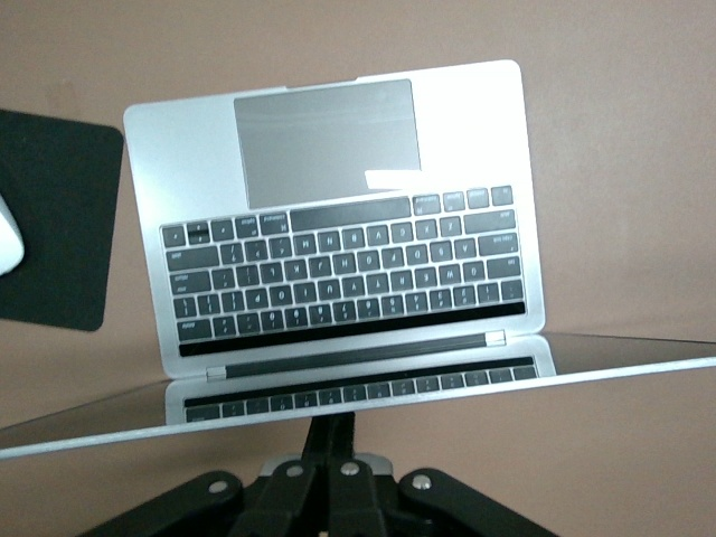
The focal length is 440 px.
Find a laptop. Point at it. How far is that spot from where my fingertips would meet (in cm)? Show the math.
Where the fingertips would meet: pixel (334, 437), depth ~ 16.4 cm
Laptop: pixel (339, 232), depth ~ 33.4 cm
Forward = object depth - fingertip depth = 33.4 - 16.4 = 17.0 cm
Right of the fingertips ~ -0.7 cm
Down from the fingertips ~ -9.4 cm
Total distance = sqrt(forward**2 + right**2 + down**2) = sqrt(17.0**2 + (-0.7)**2 + (-9.4)**2) = 19.4 cm
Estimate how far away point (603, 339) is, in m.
0.30
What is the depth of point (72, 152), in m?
0.33
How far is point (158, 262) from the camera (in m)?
0.33
